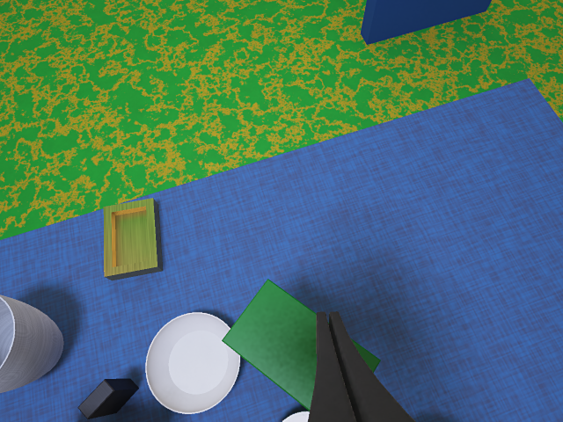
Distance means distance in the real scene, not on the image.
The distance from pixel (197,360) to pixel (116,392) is 81 mm.
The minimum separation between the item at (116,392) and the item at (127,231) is 107 mm.
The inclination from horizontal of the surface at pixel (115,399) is 90°.
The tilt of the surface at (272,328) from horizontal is 0°.
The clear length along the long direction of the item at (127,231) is 67 mm.
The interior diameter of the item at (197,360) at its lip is 90 mm.
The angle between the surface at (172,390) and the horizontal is 49°.
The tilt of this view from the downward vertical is 23°.
